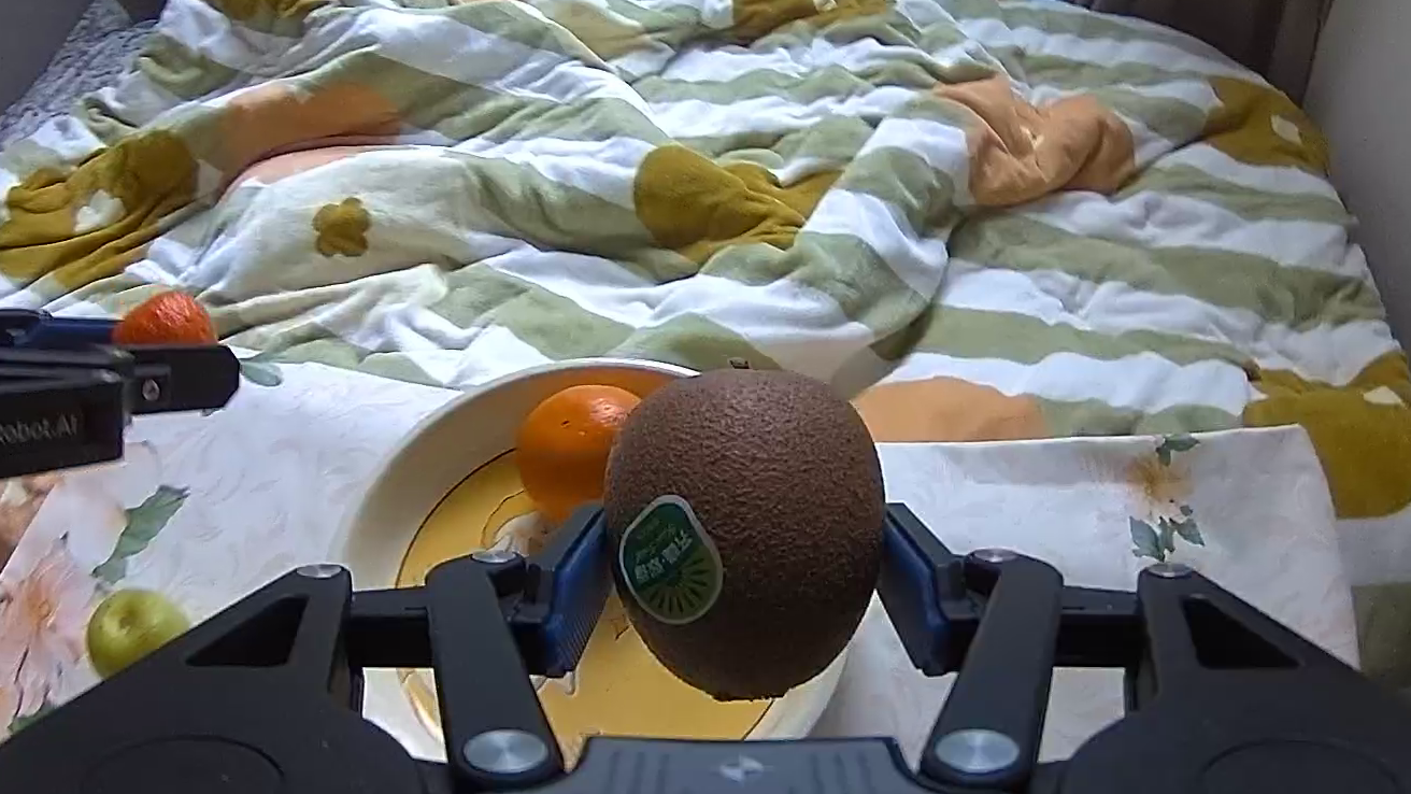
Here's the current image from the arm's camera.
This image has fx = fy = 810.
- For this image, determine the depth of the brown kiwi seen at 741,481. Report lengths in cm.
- ~11.5 centimeters
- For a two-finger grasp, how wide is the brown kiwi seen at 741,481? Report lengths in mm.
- ~42 millimeters
